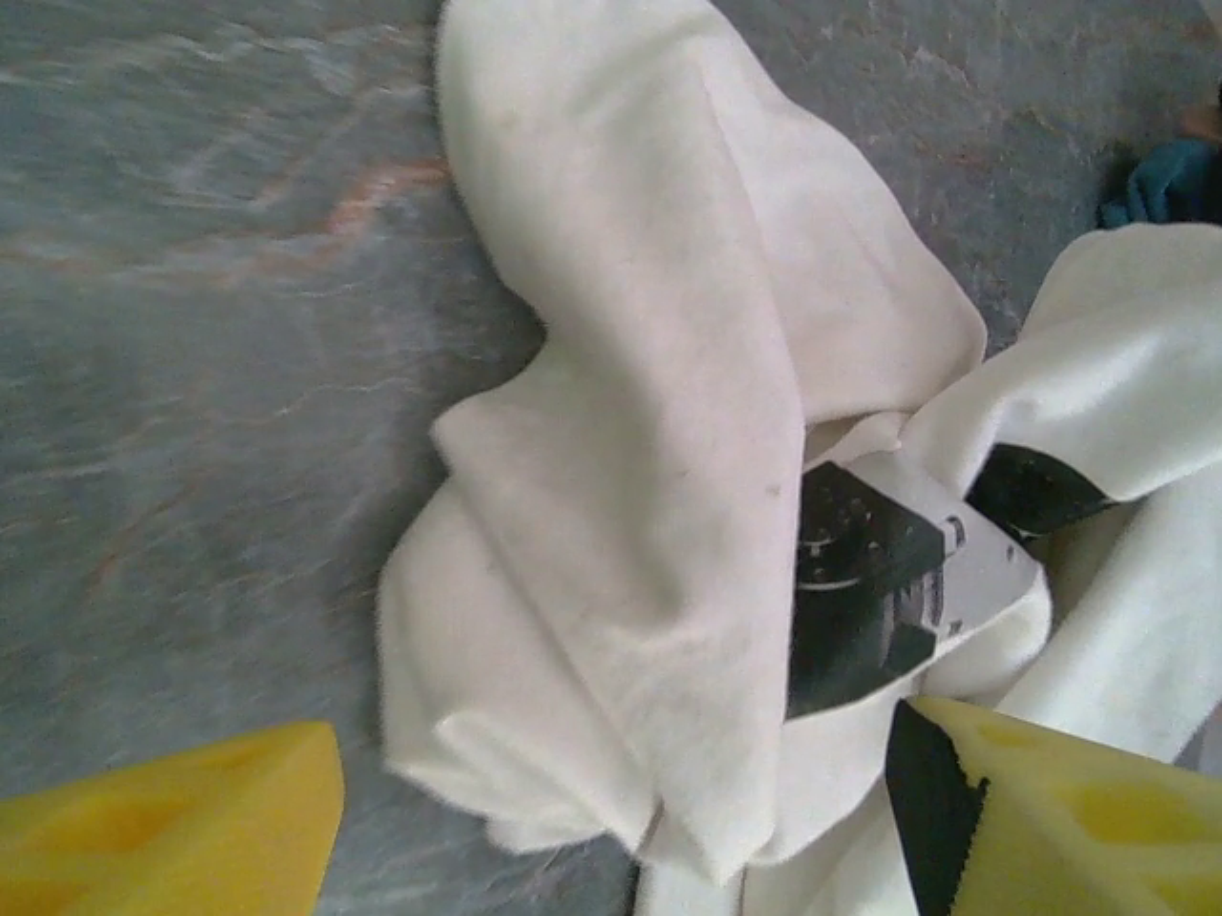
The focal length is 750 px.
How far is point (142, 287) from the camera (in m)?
0.135
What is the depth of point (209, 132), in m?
0.139
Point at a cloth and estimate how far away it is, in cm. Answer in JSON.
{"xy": [745, 304], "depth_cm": 15.2}
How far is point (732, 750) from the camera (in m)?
0.151
